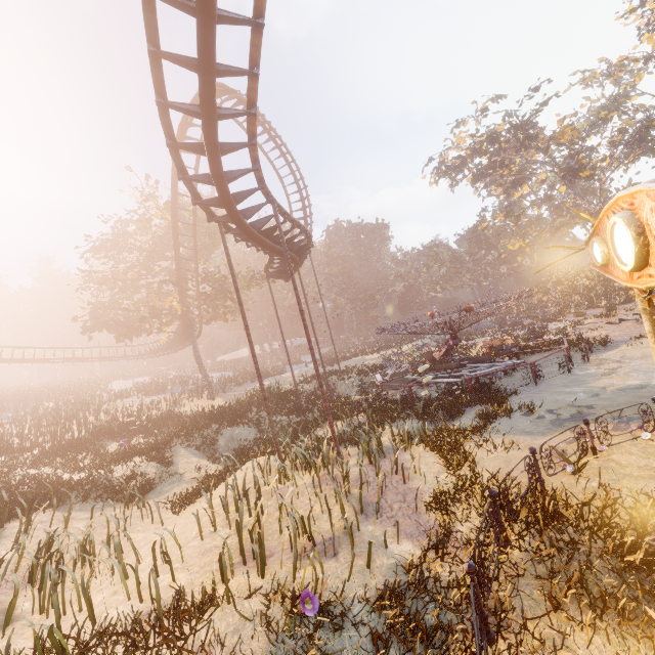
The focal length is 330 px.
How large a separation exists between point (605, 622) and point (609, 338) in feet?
64.9

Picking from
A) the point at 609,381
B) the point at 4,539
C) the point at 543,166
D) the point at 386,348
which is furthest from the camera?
the point at 543,166

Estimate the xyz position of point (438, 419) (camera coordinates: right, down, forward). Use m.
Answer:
(5.08, 4.19, 14.98)

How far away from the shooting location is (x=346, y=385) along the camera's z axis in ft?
86.0

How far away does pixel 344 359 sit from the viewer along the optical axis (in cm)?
4088

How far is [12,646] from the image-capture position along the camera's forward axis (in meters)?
6.21

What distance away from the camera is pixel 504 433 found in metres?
10.1

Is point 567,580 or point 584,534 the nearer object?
point 567,580

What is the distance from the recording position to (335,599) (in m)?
5.38

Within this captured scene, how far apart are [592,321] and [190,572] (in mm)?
33892

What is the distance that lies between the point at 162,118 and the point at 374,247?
243 ft

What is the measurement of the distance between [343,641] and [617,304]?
137ft

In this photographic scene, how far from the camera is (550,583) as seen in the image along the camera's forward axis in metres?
5.45

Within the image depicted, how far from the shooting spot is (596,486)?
7.31m

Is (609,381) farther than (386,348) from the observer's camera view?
No

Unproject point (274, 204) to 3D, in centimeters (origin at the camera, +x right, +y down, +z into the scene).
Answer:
(-184, -430, 1142)

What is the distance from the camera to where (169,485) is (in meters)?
14.0

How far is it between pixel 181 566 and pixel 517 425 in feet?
35.7

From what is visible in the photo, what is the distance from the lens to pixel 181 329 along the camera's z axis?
33.2 m

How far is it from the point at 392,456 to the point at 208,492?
7.21 m

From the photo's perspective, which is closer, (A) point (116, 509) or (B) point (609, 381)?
(A) point (116, 509)

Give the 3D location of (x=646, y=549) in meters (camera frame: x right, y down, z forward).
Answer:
(5.08, 3.53, 5.22)

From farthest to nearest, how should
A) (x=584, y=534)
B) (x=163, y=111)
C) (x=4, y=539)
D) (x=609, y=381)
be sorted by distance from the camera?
1. (x=609, y=381)
2. (x=4, y=539)
3. (x=163, y=111)
4. (x=584, y=534)
